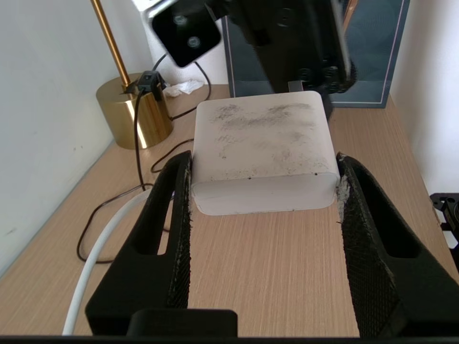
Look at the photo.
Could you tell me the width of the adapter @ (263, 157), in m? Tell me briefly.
To fit around the adapter @ (263, 157), the fingers should spread 0.056 m.
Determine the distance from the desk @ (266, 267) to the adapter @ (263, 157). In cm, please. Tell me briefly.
The direct distance between the desk @ (266, 267) and the adapter @ (263, 157) works out to 29.6 cm.
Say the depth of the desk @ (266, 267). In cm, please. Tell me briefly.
The z-distance from the camera to the desk @ (266, 267) is 39.1 cm.
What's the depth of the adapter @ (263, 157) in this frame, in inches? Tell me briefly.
From where the picture was taken, the adapter @ (263, 157) is about 4.9 in away.
